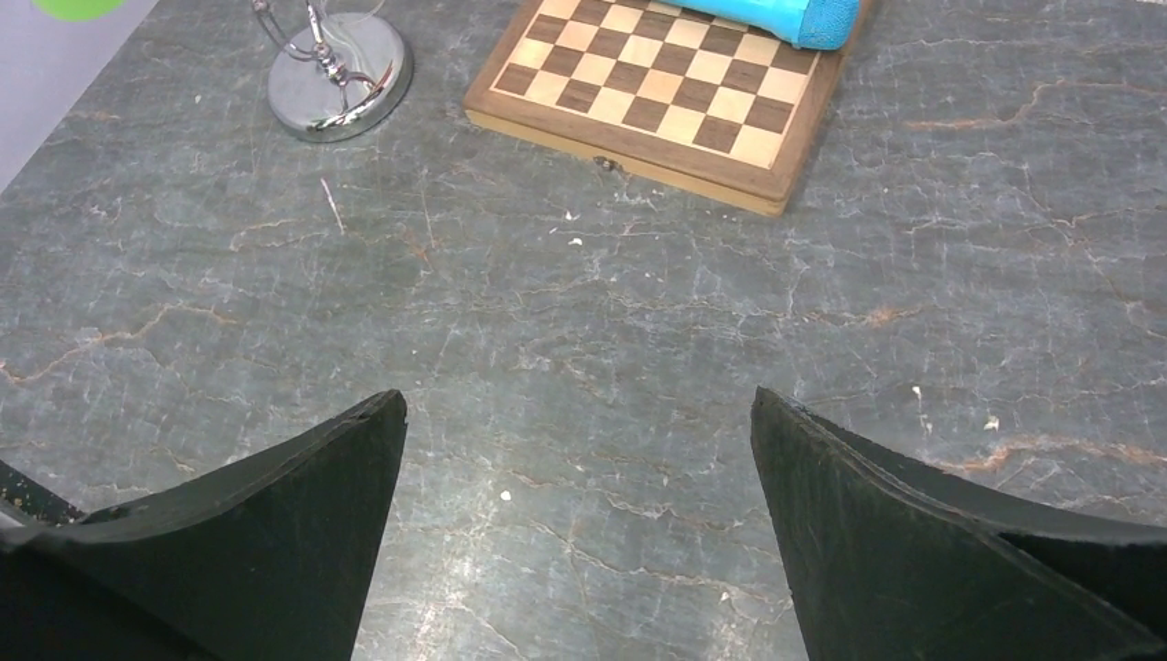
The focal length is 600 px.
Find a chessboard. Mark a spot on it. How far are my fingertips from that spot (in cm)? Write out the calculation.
Where the fingertips would meet: pixel (576, 401), depth: about 14.9 cm
Chessboard: pixel (646, 86), depth: about 49.1 cm
Forward = object depth - fingertip depth = 49.1 - 14.9 = 34.2 cm
Right of the fingertips: about 5.5 cm
Down from the fingertips: about -22.1 cm
Total distance = sqrt(forward^2 + right^2 + down^2) = sqrt(34.2^2 + 5.5^2 + (-22.1)^2) = 41.1 cm
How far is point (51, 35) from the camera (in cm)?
64.5
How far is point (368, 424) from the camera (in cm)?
12.2
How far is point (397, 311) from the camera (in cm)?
48.3
